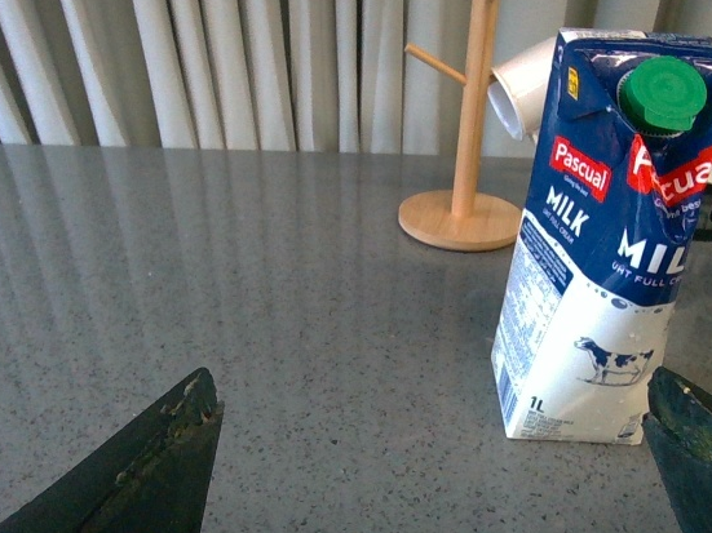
**Which is at less depth: the surface at (60, 453) or the wooden mug tree at (473, 116)?
(A) the surface at (60, 453)
(B) the wooden mug tree at (473, 116)**
(A)

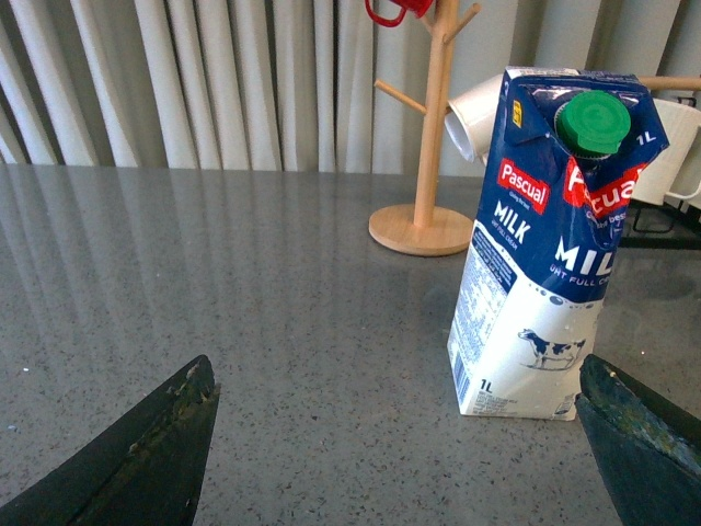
**Which is at less depth: the surface at (338, 286) or the milk at (549, 240)?
(A) the surface at (338, 286)
(B) the milk at (549, 240)**
(B)

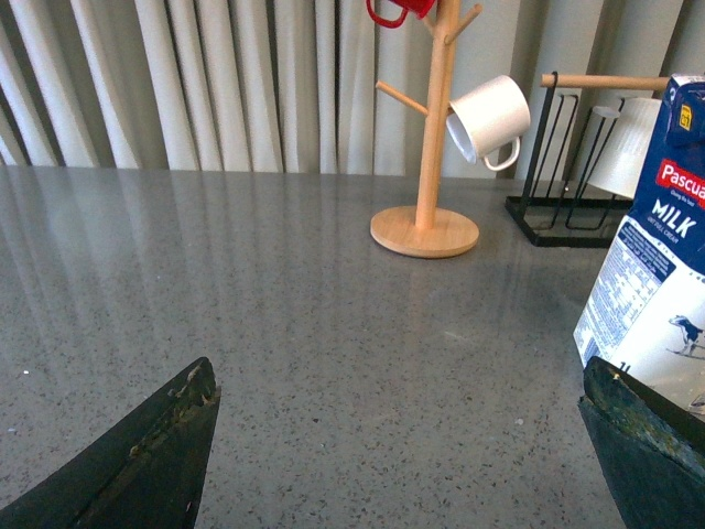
**Which is at less depth: the surface at (443, 255) or the milk at (660, 254)?
(A) the milk at (660, 254)
(B) the surface at (443, 255)**
(A)

